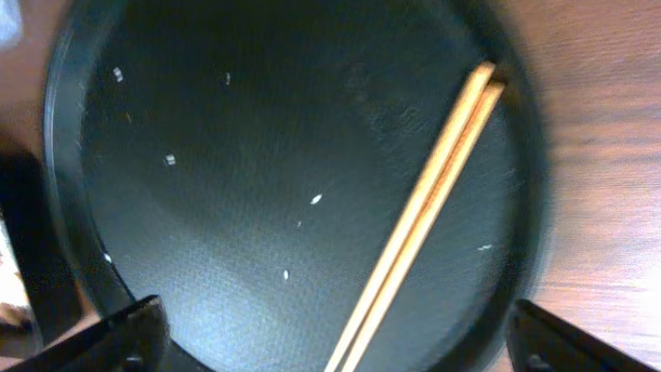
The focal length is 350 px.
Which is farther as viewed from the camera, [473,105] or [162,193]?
[162,193]

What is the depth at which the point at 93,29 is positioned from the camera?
0.261 meters

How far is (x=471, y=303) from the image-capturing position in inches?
8.49

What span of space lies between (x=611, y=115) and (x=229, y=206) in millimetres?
239

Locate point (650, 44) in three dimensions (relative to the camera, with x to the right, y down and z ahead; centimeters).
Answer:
(15.4, -6.8, 16.7)

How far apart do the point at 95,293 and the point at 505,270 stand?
330mm

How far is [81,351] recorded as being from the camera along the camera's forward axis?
6.5 cm

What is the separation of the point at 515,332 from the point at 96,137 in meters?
0.322

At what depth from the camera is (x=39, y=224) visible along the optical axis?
0.314 meters

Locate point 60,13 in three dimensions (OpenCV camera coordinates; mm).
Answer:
(-218, -139, 282)

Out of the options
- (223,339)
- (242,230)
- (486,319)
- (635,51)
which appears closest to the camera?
(635,51)

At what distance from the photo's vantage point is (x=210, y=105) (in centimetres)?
24.9

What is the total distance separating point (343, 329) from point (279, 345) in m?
0.057

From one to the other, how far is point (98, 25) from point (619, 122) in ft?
1.120

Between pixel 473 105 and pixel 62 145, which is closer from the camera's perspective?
pixel 473 105

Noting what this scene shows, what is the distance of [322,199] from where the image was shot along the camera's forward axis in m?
0.236

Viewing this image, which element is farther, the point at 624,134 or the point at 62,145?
the point at 62,145

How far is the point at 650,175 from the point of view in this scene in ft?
0.576

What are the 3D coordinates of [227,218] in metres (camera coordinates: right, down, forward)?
(-0.077, 0.025, 0.263)

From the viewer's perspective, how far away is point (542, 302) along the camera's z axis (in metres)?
0.204

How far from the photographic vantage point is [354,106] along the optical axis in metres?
0.217

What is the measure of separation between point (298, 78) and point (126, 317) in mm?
178

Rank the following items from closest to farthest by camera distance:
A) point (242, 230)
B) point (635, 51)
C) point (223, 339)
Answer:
point (635, 51), point (242, 230), point (223, 339)
